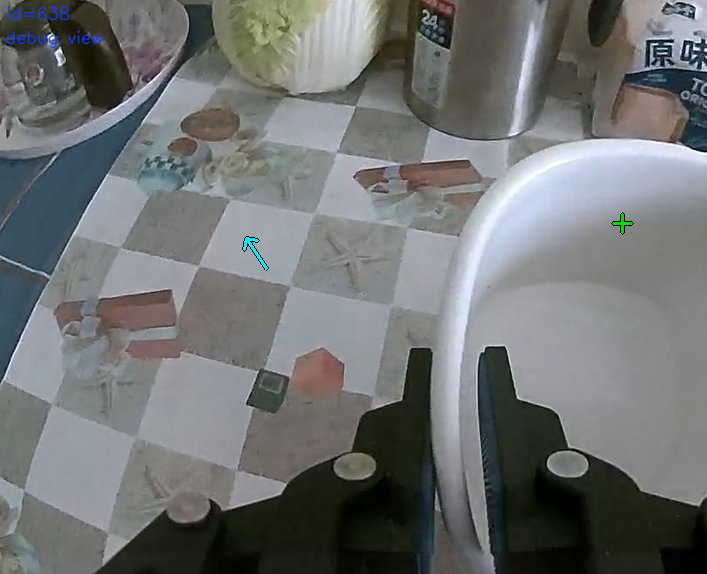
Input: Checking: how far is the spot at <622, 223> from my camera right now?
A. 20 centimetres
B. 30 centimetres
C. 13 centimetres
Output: C. 13 centimetres
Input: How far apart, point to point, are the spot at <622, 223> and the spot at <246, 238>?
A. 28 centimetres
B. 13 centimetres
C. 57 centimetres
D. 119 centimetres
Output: A. 28 centimetres
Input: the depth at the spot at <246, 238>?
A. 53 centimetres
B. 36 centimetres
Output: B. 36 centimetres
